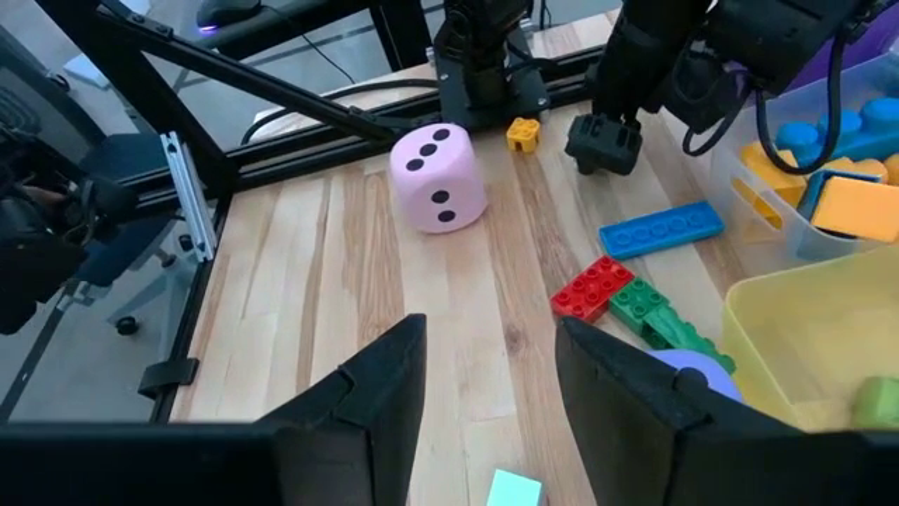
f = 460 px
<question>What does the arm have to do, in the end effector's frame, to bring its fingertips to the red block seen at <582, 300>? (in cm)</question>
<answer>Go 9.4 centimetres to the right, 10.7 centimetres down and 23.6 centimetres forward.</answer>
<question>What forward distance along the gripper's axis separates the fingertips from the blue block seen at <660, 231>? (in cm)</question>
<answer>About 28.4 centimetres.</answer>
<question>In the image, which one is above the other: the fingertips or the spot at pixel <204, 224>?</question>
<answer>The spot at pixel <204, 224> appears above the fingertips in the image.</answer>
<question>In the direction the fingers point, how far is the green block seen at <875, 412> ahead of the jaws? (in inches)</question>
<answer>Around 5.0 inches forward.</answer>
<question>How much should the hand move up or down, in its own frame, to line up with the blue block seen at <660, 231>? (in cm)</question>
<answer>Go 6.4 centimetres down.</answer>
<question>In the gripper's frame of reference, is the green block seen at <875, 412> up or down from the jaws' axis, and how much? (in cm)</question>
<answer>Move the gripper 12.9 centimetres down.</answer>
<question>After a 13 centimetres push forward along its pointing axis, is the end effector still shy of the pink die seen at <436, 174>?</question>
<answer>Yes.</answer>
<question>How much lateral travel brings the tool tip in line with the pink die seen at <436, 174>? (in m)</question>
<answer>Something like 0.025 metres to the left.</answer>
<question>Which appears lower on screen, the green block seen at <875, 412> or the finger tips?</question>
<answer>In the photo, the green block seen at <875, 412> appears lower than the finger tips.</answer>
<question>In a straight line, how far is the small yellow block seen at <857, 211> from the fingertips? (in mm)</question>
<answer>It's 288 millimetres.</answer>
